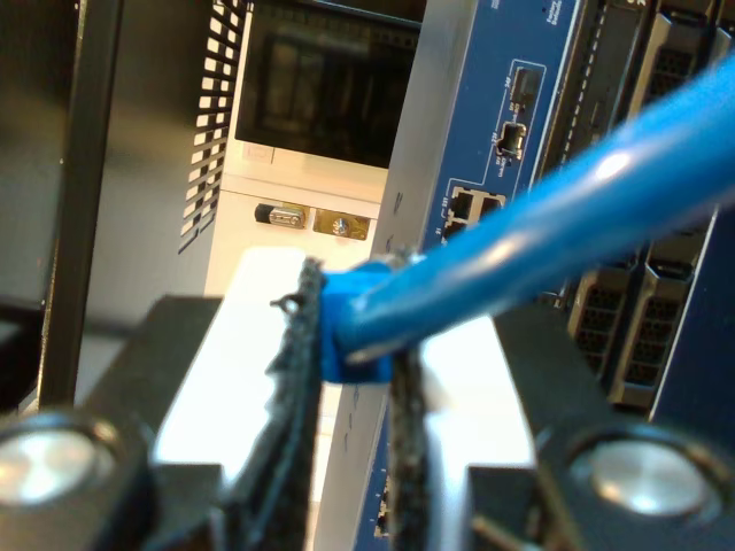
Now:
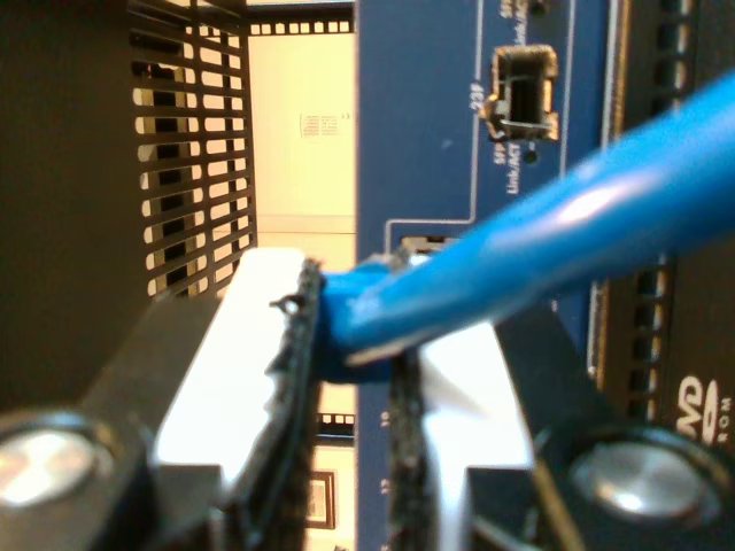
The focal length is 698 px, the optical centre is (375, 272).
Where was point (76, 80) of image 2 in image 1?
[191, 52]
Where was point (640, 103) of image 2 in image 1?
[553, 152]
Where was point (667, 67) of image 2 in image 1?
[564, 141]
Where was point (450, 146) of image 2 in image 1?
[481, 153]
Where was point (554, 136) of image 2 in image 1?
[519, 157]
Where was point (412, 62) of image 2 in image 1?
[473, 119]
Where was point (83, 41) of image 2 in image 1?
[196, 26]
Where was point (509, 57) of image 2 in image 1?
[509, 125]
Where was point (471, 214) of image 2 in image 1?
[483, 181]
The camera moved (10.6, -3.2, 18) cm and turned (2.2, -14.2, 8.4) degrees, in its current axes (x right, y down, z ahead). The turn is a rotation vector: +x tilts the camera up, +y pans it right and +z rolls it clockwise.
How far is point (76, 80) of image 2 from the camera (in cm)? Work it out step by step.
In image 1: (191, 52)
Lens distortion: small
Corrected for the turn = (191, 52) rotated by (-2.2, 14.2, -8.4) degrees = (342, 104)
Shift in x = 342 - 76 = 266 px
Pixels from centre = 342 - 375 = -33 px
Depth = (focal length * move right - pixels from centre * move ahead) / shift = (698 * 10.6 - (-33) * 18) / 266 = (7398.8 - (-594)) / 266 = 7992.8 / 266 = 30.0 cm
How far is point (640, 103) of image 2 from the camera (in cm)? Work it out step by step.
In image 1: (553, 152)
Lens distortion: small
Corrected for the turn = (553, 152) rotated by (-2.2, 14.2, -8.4) degrees = (731, 129)
Shift in x = 731 - 640 = 91 px
Pixels from centre = 731 - 375 = 356 px
Depth = (focal length * move right - pixels from centre * move ahead) / shift = (698 * 10.6 - 356 * 18) / 91 = (7398.8 - 6408) / 91 = 990.8 / 91 = 10.9 cm
